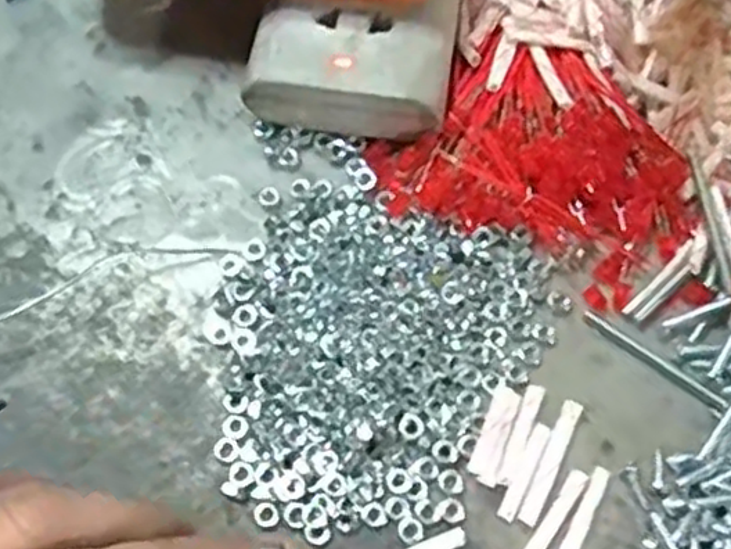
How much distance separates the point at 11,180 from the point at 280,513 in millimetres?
139

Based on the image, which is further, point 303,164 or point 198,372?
point 303,164

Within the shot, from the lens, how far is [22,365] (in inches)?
9.89

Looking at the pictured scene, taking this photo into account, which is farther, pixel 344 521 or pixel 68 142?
pixel 68 142

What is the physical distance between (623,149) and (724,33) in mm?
57

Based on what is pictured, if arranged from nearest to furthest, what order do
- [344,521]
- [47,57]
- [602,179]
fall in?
[344,521] → [602,179] → [47,57]

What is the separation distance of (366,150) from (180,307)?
7.8 cm

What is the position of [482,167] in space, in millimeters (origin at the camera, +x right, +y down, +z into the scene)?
(36, -33, 262)

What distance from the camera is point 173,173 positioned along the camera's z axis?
0.275 meters

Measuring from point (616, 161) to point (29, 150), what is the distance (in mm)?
189

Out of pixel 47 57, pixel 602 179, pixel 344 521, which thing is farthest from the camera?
pixel 47 57

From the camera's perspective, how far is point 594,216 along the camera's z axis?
26.8 centimetres

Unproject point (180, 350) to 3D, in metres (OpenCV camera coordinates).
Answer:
(-0.056, 0.023, 0.255)

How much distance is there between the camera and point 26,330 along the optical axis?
0.255m

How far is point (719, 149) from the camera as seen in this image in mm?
263

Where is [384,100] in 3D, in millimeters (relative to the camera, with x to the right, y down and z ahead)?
(6, -53, 256)

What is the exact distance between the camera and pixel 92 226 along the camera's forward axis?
0.268m

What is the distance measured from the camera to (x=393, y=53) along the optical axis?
0.849ft

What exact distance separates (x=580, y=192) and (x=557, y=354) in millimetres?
51

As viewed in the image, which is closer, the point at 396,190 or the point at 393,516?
the point at 393,516

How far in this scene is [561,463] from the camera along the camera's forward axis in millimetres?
243

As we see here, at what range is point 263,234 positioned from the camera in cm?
26.4

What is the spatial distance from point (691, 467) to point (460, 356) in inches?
2.82
